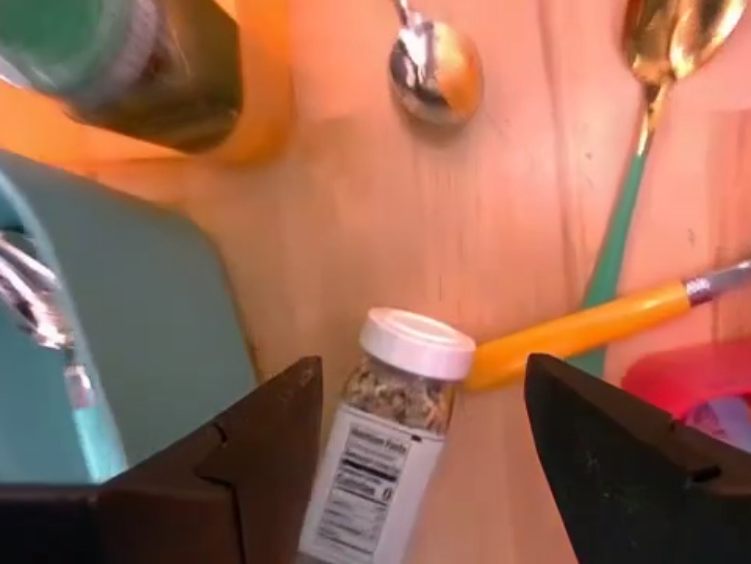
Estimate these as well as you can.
- Claim one: the gold spoon @ <678, 30> sits left of the spice jar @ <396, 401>. Claim two: the gold spoon @ <678, 30> sits right of the spice jar. Which claim is false, the first claim or the second claim?
- the first claim
- Printing this photo line by line beginning at the top, would the spice jar start printing earlier than the gold spoon @ <678, 30>?
- no
- Scanning the photo from the right edge inward, does the spice jar show up earlier than the gold spoon @ <678, 30>?
- no
